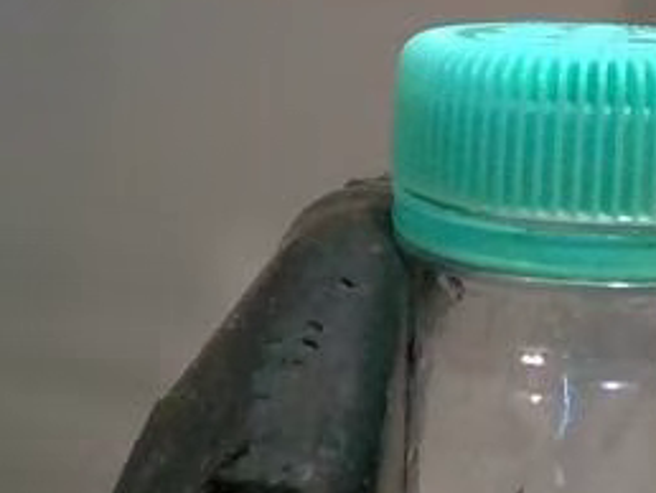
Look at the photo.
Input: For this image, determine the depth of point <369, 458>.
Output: Its depth is about 6.5 cm.
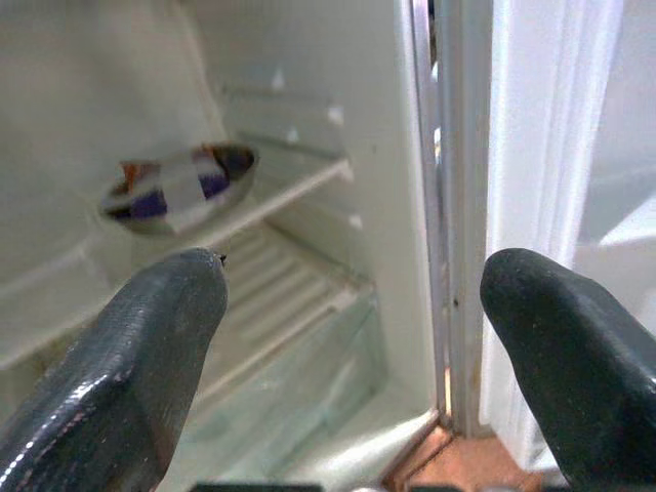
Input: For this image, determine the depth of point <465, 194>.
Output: Its depth is about 36.9 cm.
